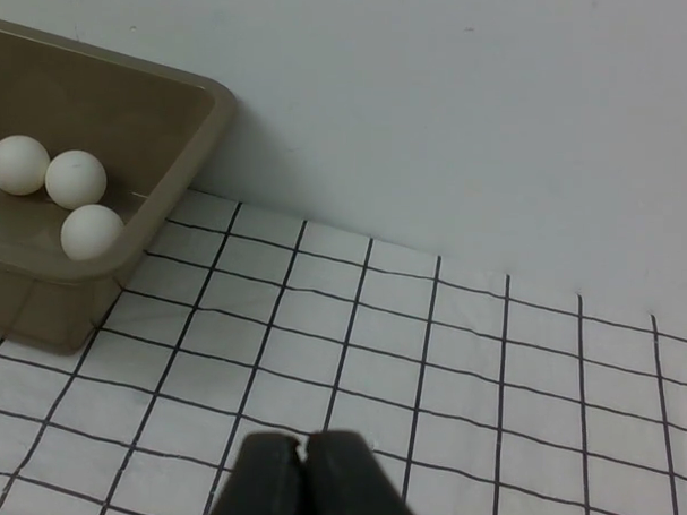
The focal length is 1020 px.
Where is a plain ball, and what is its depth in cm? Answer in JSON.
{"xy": [17, 154], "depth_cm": 68.7}
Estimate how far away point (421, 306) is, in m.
0.669
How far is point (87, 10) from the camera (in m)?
0.690
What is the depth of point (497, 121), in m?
0.646
